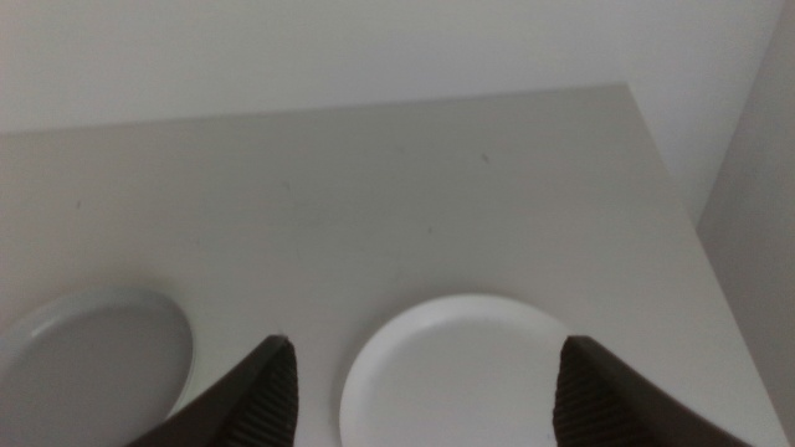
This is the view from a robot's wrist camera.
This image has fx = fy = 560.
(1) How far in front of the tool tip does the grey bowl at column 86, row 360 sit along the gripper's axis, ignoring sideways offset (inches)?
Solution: 11.1
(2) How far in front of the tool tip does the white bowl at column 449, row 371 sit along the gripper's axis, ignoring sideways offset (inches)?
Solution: 9.6
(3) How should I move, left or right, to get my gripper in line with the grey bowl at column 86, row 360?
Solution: left
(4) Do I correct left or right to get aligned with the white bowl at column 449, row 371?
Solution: right
